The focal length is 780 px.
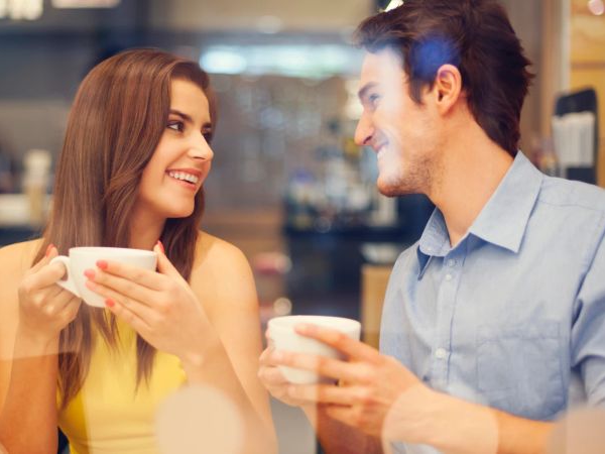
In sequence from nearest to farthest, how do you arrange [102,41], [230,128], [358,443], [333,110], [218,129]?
[358,443]
[218,129]
[102,41]
[230,128]
[333,110]

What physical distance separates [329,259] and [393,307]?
1882 millimetres

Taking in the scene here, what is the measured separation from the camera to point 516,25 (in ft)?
3.42

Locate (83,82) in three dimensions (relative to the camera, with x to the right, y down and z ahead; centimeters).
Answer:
(-30, -20, 106)

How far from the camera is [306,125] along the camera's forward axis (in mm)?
5262

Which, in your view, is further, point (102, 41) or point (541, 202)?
point (102, 41)

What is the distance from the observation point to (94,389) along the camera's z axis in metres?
1.01

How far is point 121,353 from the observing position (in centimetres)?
99

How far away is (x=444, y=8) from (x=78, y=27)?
238cm

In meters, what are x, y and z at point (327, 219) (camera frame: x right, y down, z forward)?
(0.12, -0.04, 3.85)

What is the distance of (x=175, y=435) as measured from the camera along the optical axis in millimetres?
1015

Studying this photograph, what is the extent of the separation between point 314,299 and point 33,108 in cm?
346

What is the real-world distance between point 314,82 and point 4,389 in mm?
4420

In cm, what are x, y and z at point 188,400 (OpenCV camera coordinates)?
(-14, 22, 98)

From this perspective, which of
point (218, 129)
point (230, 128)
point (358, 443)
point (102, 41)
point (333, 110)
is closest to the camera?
point (358, 443)

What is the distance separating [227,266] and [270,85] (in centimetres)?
430

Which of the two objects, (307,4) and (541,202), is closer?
(541,202)

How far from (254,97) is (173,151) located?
4.12 m

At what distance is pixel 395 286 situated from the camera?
43.4 inches

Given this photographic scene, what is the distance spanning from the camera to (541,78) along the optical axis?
1.22 metres

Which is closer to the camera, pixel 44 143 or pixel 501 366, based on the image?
pixel 501 366

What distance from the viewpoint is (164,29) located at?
5.13 m

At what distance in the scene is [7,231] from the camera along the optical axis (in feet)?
3.84
